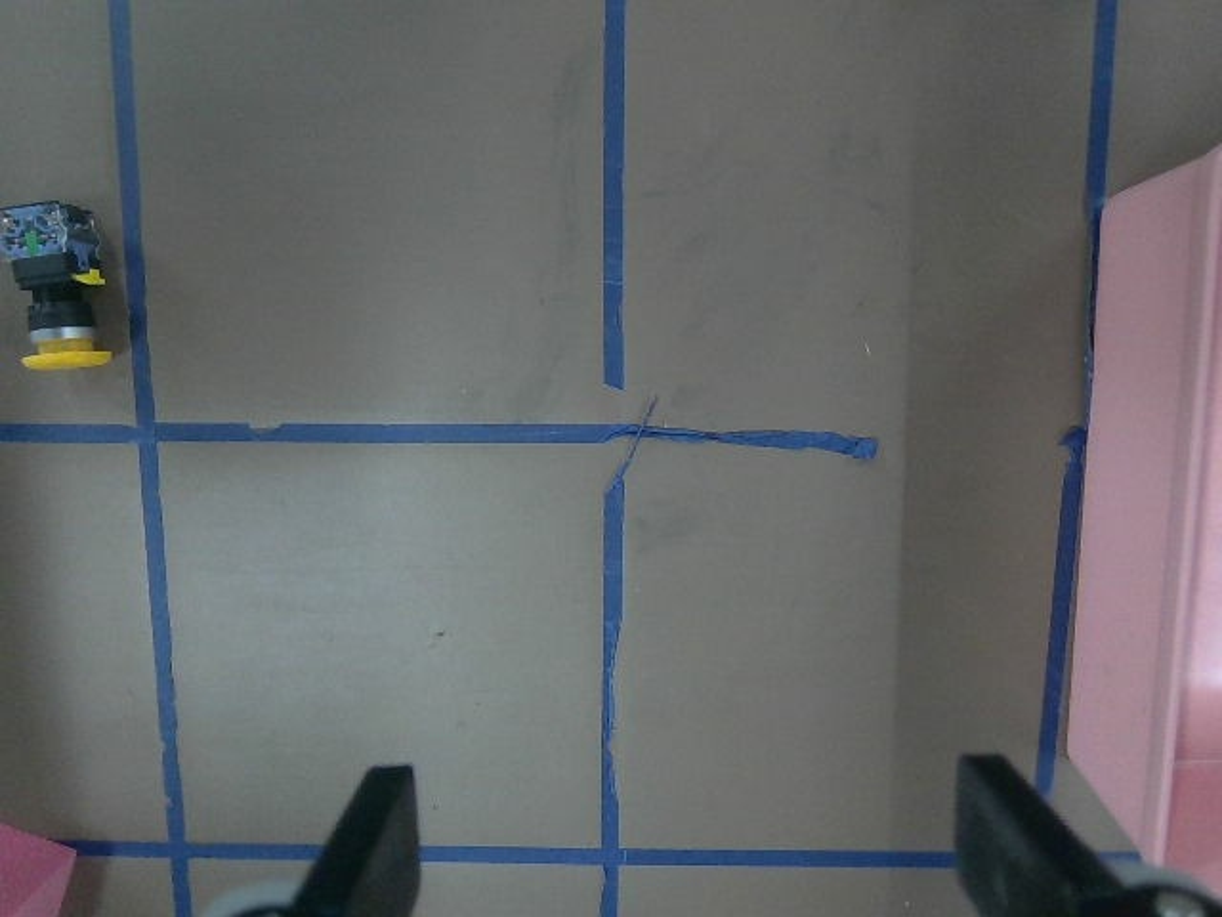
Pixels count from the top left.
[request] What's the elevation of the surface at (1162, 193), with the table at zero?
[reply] Its height is 5.7 centimetres.
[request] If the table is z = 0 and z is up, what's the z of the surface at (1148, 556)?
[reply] Its height is 7.1 centimetres.
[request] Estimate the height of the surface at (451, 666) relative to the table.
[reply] It's 0.0 centimetres up.
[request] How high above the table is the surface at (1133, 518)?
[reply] Its height is 5.5 centimetres.
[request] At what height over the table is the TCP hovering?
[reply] I'd estimate 30.4 centimetres.
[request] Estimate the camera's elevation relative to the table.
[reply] The camera is at 45.3 centimetres.
